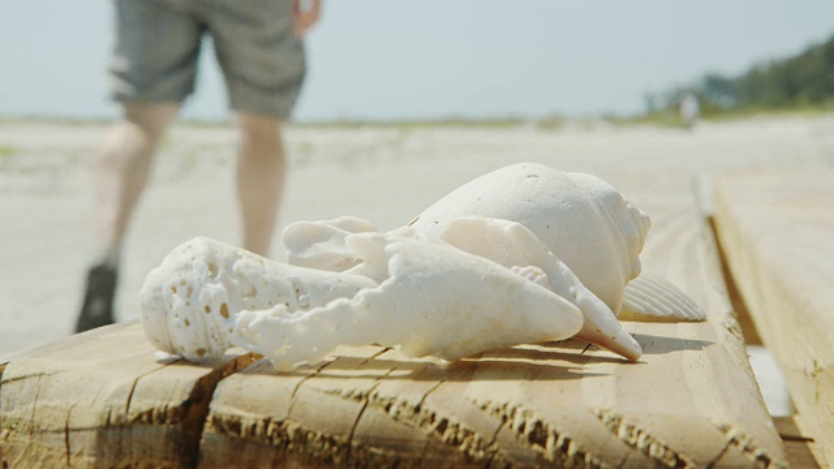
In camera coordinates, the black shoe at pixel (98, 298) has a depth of 3525 mm.
